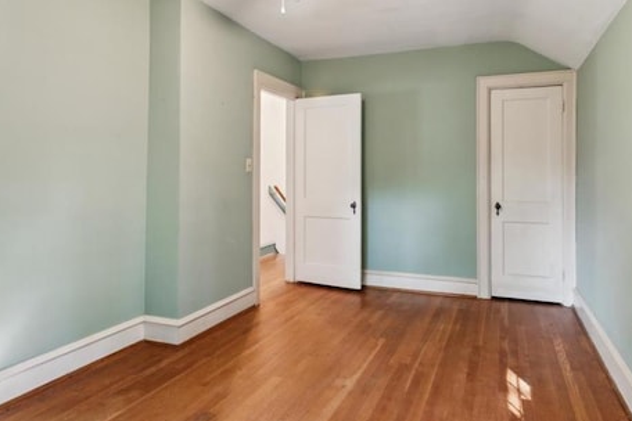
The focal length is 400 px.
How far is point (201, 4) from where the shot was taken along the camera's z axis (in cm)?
293

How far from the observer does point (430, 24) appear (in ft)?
10.6

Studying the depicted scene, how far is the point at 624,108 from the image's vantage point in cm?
207

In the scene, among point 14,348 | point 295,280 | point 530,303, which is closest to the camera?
point 14,348

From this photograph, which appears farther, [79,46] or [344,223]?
[344,223]

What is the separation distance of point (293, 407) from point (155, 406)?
2.33 feet

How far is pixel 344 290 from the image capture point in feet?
13.8

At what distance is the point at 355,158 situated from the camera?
4.02 m

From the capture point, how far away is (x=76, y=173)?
2527 millimetres

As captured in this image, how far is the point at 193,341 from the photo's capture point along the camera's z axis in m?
2.98

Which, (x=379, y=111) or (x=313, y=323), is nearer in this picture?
(x=313, y=323)

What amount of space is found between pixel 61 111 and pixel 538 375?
3.23 m

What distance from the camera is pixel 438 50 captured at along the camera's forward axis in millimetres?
3866

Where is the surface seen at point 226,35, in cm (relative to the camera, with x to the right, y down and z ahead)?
(-72, -145, 320)

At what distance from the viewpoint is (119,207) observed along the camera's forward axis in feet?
9.22

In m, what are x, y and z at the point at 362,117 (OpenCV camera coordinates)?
(0.52, -1.02, 4.20)

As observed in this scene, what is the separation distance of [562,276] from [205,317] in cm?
317

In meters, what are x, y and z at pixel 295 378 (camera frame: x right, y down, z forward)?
(-0.11, 0.98, 2.42)

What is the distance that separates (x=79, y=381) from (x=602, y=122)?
12.1 ft

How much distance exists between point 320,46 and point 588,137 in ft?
8.41

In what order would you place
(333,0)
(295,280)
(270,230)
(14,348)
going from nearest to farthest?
(14,348) < (333,0) < (295,280) < (270,230)

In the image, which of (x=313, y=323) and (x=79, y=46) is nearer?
(x=79, y=46)

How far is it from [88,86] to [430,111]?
9.75ft
